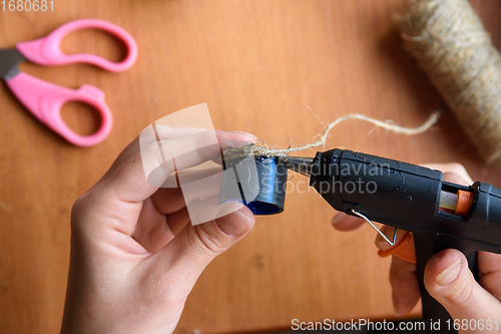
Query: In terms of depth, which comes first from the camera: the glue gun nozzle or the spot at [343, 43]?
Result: the glue gun nozzle
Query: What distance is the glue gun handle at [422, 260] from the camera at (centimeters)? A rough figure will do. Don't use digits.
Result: twenty-four centimetres
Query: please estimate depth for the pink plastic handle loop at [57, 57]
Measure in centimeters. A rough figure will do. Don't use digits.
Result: thirty-two centimetres
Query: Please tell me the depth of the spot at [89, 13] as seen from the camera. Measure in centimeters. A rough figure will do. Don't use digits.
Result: thirty-three centimetres
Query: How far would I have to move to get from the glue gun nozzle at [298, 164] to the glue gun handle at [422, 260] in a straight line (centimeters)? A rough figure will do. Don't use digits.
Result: nine centimetres
